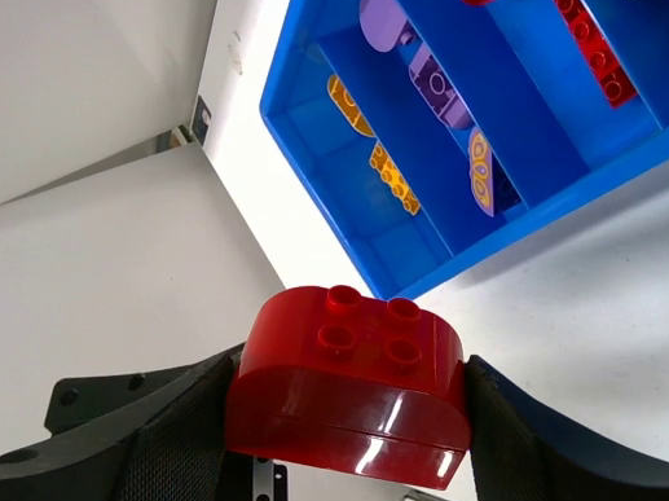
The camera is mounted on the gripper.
- Fingers open to 100 millimeters. Is the large red lego located at (347, 386) too wide for them?
- no
- On the screen, which way vertically is the purple lego located at (427, 75) from the large red lego located at (347, 386)? Up or down?
- up
- quick depth q: does the purple lego located at (427, 75) need to go farther from the cam or closer to the cam to get to the large red lego located at (347, 386)?
- closer
